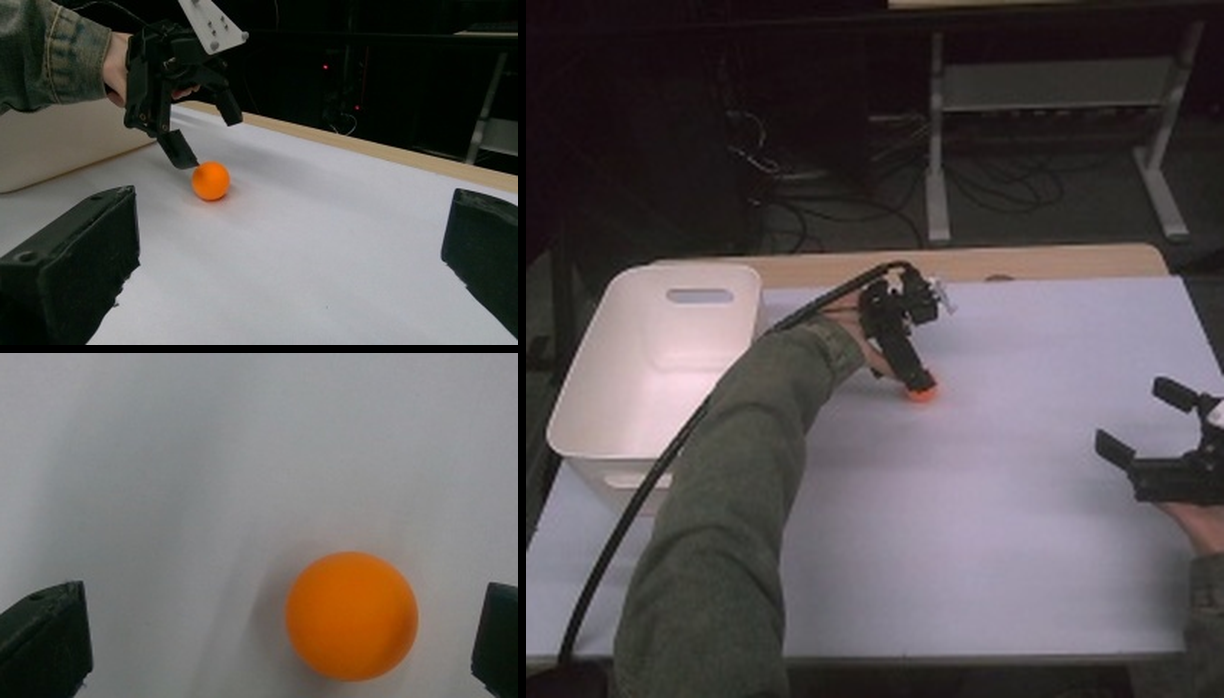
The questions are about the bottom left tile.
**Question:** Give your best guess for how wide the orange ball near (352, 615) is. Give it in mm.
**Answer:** 39 mm

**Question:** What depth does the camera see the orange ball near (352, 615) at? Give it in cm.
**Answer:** 11.1 cm

